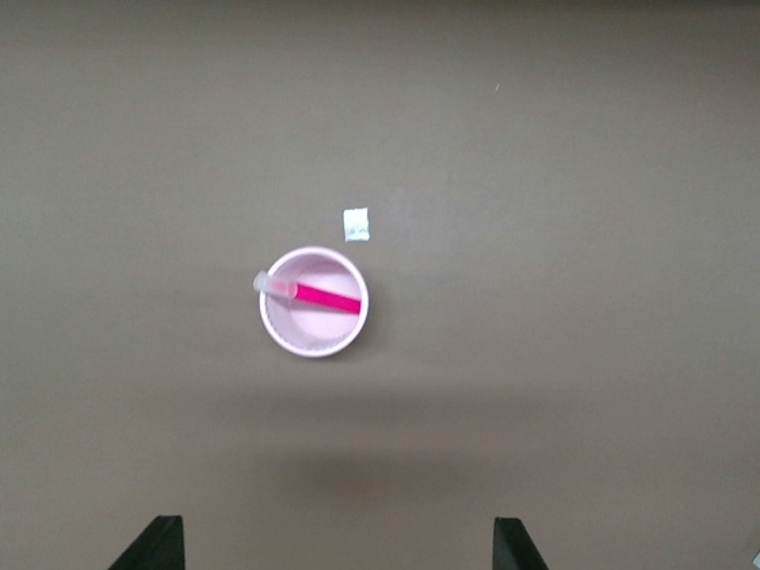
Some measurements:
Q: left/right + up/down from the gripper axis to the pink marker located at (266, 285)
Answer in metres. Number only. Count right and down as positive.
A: -0.078, -0.076
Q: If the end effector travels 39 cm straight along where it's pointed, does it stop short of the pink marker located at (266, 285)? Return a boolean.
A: false
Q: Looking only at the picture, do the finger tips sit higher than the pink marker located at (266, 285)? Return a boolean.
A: false
